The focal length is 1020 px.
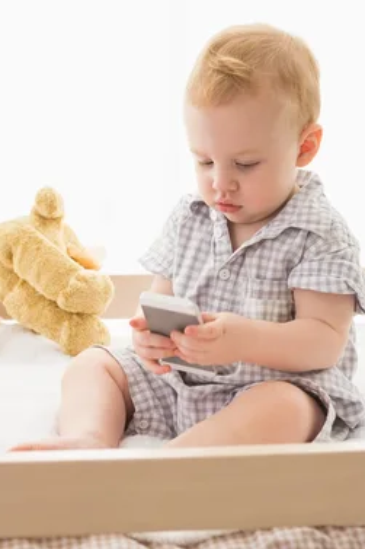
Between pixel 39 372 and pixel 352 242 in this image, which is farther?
pixel 39 372

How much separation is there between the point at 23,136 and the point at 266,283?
91cm

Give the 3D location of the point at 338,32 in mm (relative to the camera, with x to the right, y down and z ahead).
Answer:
(311, -482, 2013)

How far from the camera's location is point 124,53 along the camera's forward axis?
1974mm

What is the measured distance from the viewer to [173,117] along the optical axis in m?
2.00

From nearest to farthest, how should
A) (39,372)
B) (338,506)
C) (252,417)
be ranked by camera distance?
(338,506), (252,417), (39,372)

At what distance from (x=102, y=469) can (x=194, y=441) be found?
226mm

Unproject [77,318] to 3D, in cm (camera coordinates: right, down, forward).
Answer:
(-17, 7, 166)

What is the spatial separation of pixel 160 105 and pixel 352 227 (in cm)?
47

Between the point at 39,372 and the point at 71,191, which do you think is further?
the point at 71,191

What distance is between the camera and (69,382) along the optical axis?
129cm

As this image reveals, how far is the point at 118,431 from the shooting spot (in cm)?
123

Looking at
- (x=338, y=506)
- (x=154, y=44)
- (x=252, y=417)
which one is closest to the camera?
(x=338, y=506)

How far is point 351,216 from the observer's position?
2095 millimetres

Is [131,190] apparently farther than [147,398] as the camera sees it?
Yes

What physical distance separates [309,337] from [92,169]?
96cm

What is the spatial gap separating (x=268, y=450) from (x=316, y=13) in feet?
4.25

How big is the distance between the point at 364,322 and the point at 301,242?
2.68ft

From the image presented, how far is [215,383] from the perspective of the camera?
122cm

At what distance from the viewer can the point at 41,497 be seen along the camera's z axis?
2.92 ft

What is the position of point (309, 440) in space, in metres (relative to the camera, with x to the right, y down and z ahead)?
(0.14, 0.19, 1.17)

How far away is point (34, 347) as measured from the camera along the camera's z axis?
1644mm

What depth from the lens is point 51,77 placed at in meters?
1.97
